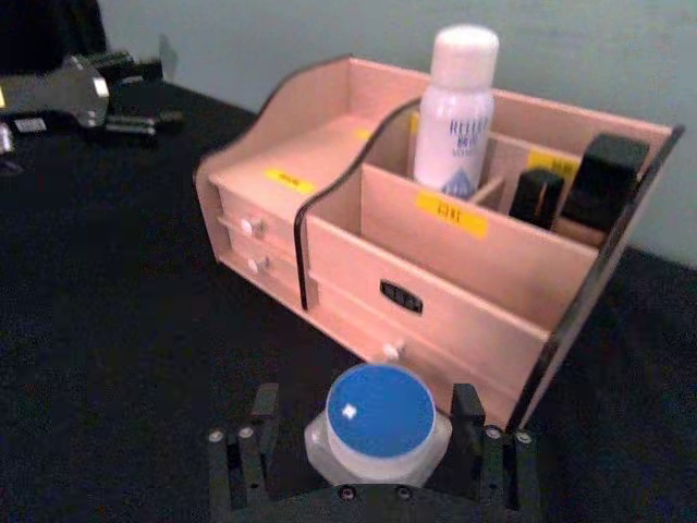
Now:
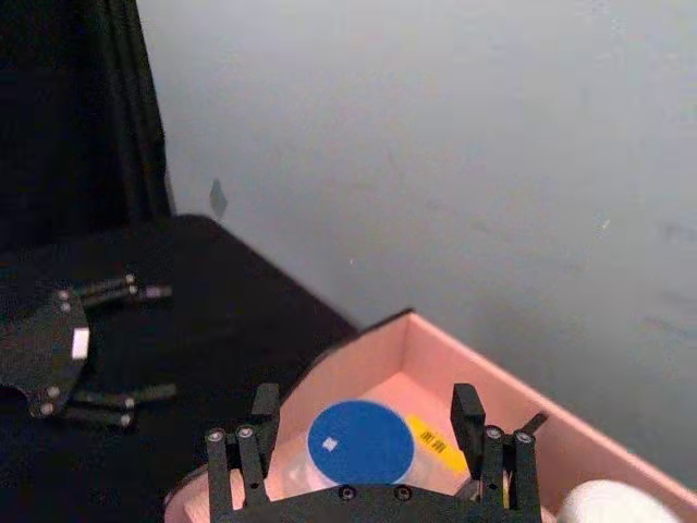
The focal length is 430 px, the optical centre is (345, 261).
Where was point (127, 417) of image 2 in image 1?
[152, 130]
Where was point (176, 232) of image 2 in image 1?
[134, 92]
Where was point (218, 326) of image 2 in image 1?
[194, 144]
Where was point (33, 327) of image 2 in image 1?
[60, 79]
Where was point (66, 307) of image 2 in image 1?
[81, 67]
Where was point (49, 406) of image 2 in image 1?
[92, 121]
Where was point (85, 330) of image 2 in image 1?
[102, 80]
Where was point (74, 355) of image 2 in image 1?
[99, 93]
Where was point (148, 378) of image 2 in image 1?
[146, 177]
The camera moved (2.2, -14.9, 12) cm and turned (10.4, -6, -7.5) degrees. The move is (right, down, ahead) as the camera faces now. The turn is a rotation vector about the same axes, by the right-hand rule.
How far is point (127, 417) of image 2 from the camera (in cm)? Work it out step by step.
Match in image 1: (152, 130)
Lens distortion: small
Without the rotation = (152, 130) rotated by (-10.4, 6, 7.5) degrees = (223, 196)
Disparity in y = 196 - 417 = -221 px
Pixels from centre = 196 - 261 = -65 px
Depth = (focal length * move down - pixels from centre * move ahead) / disparity = (430 * (-14.9) - (-65) * 12) / (-221) = (-6407 - (-780)) / (-221) = -5627 / (-221) = 25.5 cm
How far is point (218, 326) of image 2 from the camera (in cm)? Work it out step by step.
Match in image 1: (194, 144)
Lens distortion: small
Without the rotation = (194, 144) rotated by (-10.4, 6, 7.5) degrees = (258, 212)
Disparity in y = 212 - 326 = -114 px
Pixels from centre = 212 - 261 = -49 px
Depth = (focal length * move down - pixels from centre * move ahead) / disparity = (430 * (-14.9) - (-49) * 12) / (-114) = (-6407 - (-588)) / (-114) = -5819 / (-114) = 51.0 cm
